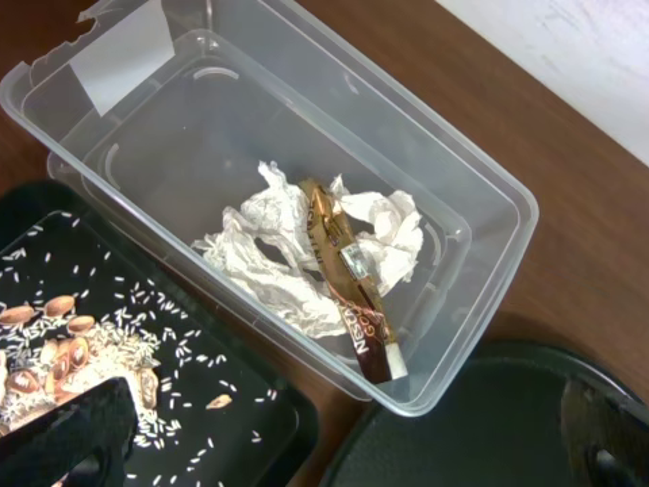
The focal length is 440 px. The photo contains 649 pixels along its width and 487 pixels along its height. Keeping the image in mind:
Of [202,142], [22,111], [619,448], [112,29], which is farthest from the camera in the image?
[202,142]

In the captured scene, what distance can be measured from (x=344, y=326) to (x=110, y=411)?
0.869ft

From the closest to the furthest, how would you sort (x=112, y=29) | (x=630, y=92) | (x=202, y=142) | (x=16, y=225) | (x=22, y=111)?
(x=22, y=111), (x=112, y=29), (x=16, y=225), (x=202, y=142), (x=630, y=92)

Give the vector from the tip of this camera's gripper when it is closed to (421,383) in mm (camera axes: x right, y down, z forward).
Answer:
(56, 55, 179)

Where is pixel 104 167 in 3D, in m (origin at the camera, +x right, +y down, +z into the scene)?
(-0.175, -0.061, 0.361)

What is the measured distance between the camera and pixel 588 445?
0.081 meters

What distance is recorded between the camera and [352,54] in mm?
327

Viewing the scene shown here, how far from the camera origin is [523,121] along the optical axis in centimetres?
46.5

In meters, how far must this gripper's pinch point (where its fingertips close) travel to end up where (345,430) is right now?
0.273

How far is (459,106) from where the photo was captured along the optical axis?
455 mm

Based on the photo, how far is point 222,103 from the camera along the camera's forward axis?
0.395m

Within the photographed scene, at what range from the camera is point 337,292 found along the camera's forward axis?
0.335 meters

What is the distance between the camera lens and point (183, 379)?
0.329 meters

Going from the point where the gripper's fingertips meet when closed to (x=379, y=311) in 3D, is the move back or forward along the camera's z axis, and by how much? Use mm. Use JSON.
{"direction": "forward", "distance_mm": 228}

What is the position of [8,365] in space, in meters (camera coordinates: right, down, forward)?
(-0.213, 0.083, 0.307)

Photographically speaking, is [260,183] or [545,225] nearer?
[260,183]

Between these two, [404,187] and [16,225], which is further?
[404,187]

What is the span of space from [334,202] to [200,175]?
0.377ft

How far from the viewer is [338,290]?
0.336 m

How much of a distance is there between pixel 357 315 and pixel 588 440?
0.820ft

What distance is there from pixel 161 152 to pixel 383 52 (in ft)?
0.811

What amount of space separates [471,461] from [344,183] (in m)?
0.259

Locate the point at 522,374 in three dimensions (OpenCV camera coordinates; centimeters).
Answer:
(17.7, 11.6, 37.9)

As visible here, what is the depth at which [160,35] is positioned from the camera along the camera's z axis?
13.56 inches

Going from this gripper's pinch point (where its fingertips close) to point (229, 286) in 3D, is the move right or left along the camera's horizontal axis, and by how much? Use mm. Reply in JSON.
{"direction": "left", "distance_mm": 62}

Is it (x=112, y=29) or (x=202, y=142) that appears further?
(x=202, y=142)

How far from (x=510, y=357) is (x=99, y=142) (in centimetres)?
39.0
